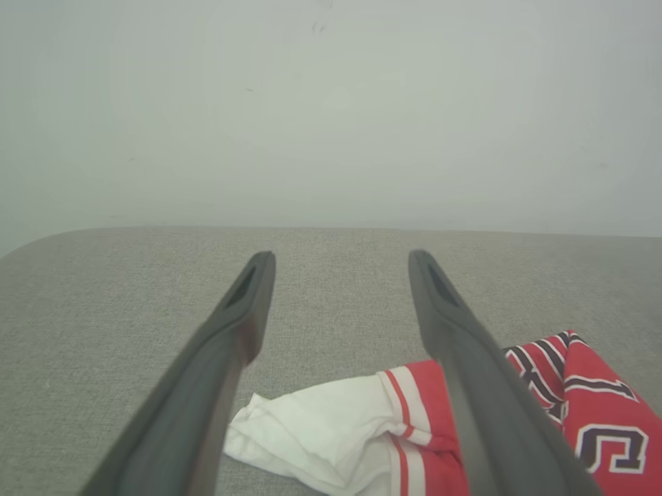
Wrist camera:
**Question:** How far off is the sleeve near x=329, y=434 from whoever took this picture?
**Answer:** Roughly 191 mm.

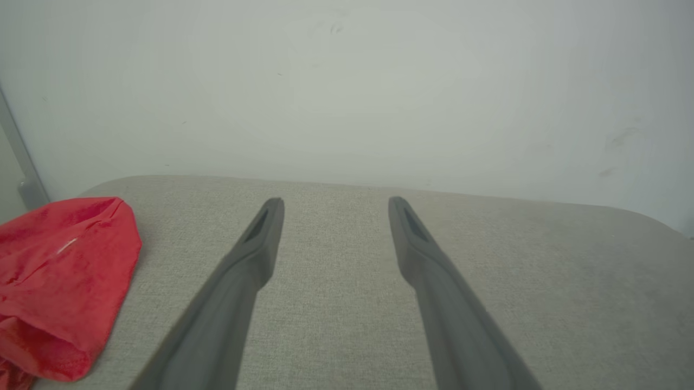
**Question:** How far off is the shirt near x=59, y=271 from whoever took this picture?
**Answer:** Roughly 221 mm.

